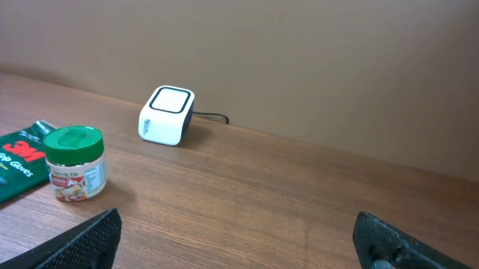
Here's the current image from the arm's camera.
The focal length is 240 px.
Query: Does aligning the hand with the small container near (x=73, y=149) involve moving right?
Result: nope
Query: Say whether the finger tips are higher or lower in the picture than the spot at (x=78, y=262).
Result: higher
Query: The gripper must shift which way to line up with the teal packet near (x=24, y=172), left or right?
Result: left
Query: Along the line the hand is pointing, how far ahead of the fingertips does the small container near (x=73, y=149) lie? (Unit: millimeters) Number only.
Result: 185
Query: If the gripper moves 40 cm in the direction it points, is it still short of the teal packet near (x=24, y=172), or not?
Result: nope
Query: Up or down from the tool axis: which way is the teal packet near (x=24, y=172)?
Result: down
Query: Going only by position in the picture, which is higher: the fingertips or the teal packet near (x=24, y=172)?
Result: the teal packet near (x=24, y=172)
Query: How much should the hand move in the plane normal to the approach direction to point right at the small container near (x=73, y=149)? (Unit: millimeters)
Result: 199 to the left, 67 down
